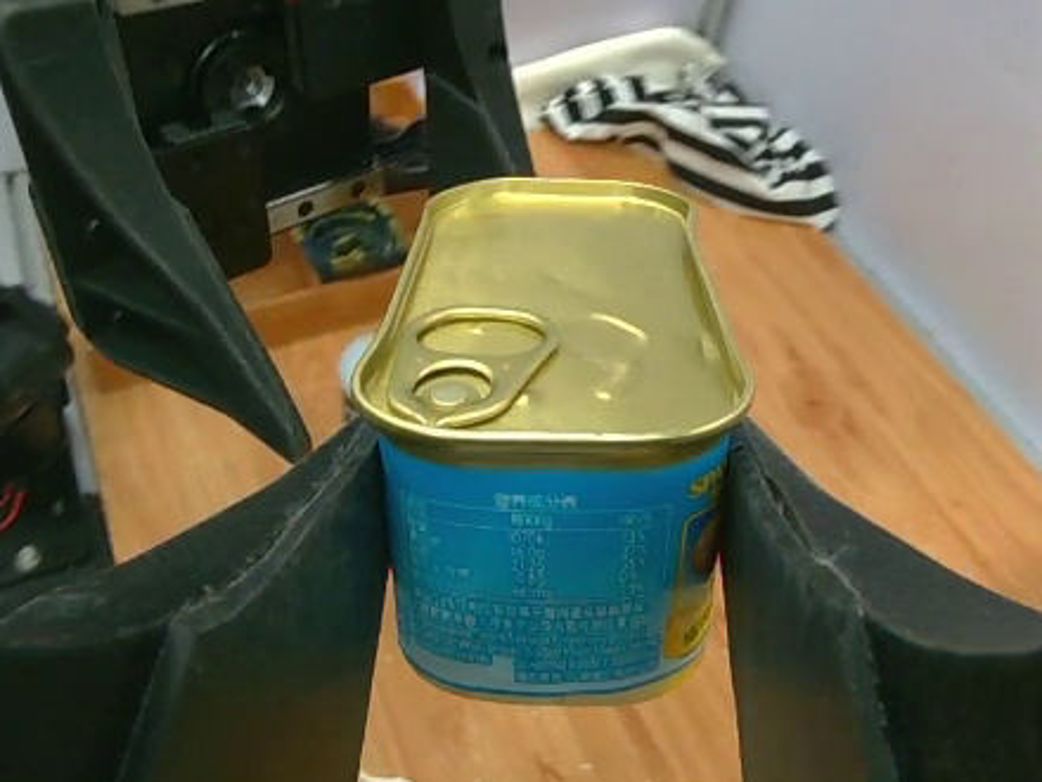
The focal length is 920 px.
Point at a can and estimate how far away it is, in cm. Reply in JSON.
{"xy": [555, 382], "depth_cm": 12.9}
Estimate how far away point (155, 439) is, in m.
0.67
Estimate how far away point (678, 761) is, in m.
0.58
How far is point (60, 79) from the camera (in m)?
0.21
